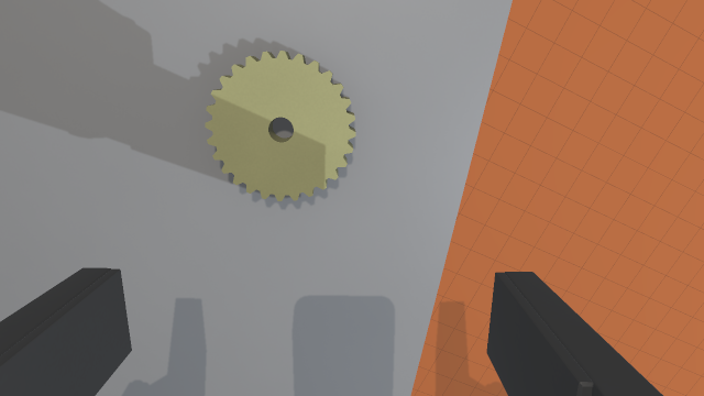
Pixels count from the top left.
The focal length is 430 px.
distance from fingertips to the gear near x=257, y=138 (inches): 2.8
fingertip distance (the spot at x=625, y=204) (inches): 5.6
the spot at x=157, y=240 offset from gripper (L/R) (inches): 2.7 to the left
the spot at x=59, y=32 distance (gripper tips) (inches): 5.2
